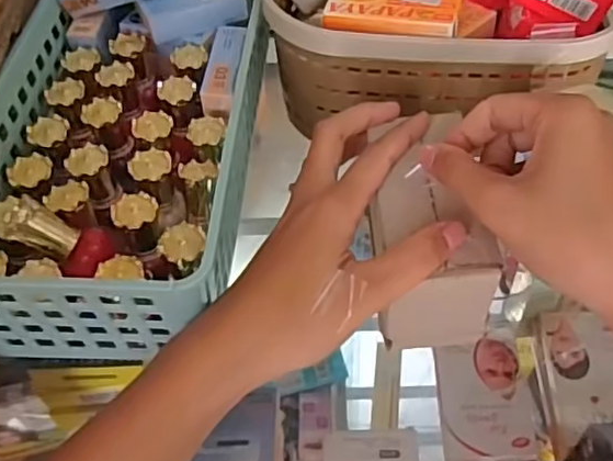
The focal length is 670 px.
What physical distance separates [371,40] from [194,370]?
7.88 inches

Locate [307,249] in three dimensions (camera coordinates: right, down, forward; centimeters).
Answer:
(0.2, 0.7, 29.1)

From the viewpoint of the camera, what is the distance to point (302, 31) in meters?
0.373

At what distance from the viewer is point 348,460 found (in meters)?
0.503

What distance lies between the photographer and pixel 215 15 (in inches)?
16.61

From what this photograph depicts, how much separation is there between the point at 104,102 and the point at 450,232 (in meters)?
0.218

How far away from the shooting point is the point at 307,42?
1.229 feet

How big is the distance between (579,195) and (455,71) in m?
0.145

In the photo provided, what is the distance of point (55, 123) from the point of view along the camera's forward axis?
38.3 cm

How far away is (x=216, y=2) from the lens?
0.420 m

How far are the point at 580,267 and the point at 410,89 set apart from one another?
17.2 cm

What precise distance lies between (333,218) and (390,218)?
0.037 metres

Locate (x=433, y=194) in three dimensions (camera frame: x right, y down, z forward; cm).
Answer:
(6.3, -1.8, 32.0)

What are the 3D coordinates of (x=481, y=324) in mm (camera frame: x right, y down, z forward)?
(86, 44, 321)

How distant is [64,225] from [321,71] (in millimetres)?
163

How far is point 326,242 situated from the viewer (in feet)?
0.946

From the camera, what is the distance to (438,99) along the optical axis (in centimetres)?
38.8

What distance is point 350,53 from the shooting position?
0.370 meters
